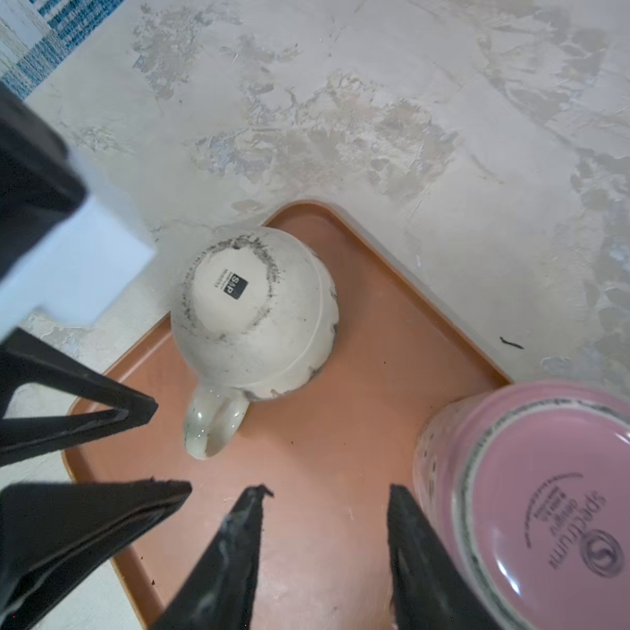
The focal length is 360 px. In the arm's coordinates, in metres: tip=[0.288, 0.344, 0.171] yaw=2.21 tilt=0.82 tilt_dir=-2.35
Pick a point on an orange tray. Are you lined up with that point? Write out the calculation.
Orange tray: at (326, 442)
Where the gripper would land if lowered vertically: (359, 470)
Error right in the picture ≈ -0.022 m
Error up in the picture ≈ 0.017 m
Picture right, in the arm's axes = (cos(yaw), sin(yaw)) = (cos(2.21), sin(2.21)) = (-0.597, 0.803)
Picture up, in the arm's axes = (-sin(yaw), cos(yaw)) = (-0.803, -0.597)
Move = error right × picture right + error up × picture up = -0.022 × (-0.597, 0.803) + 0.017 × (-0.803, -0.597) = (-0.001, -0.028) m
New position = tip + move = (0.288, 0.344) + (-0.001, -0.028) = (0.287, 0.316) m
Length of the move = √((-0.001)² + (-0.028)²) = 0.028 m
Lined up (within 0.02 m)? 0.028 ≥ 0.02, so no
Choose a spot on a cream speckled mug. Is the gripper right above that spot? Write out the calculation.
Cream speckled mug: at (255, 311)
Where the gripper would land if lowered vertically: (359, 470)
Error right in the picture ≈ -0.043 m
Error up in the picture ≈ 0.076 m
Picture right, in the arm's axes = (cos(yaw), sin(yaw)) = (cos(2.21), sin(2.21)) = (-0.597, 0.803)
Picture up, in the arm's axes = (-sin(yaw), cos(yaw)) = (-0.803, -0.597)
Move = error right × picture right + error up × picture up = -0.043 × (-0.597, 0.803) + 0.076 × (-0.803, -0.597) = (-0.035, -0.080) m
New position = tip + move = (0.288, 0.344) + (-0.035, -0.080) = (0.253, 0.264) m
Length of the move = √((-0.035)² + (-0.080)²) = 0.087 m
Lined up (within 0.02 m)? 0.087 ≥ 0.02, so no
